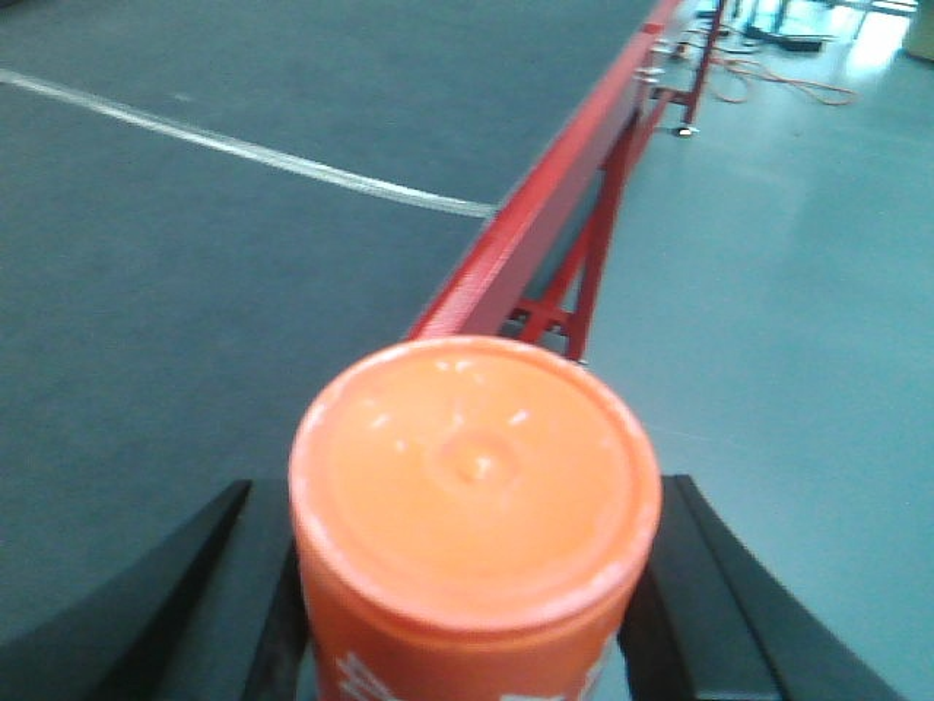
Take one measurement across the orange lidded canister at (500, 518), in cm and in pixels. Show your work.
True size ≈ 4.6 cm
Opposite edges: (291, 518), (660, 518)
Size in pixels = 660 - 291 = 369 px
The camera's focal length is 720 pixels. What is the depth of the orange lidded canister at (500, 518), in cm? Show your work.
Distance from the camera = focal length × true size / size in pixels = 720 × 4.6 / 369 = 9.0 cm
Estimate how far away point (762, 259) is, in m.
1.94
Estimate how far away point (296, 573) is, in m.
0.10
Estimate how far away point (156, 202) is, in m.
0.71
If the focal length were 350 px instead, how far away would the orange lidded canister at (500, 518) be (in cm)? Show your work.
Distance from the camera = focal length × true size / size in pixels = 350 × 4.6 / 369 = 4.4 cm
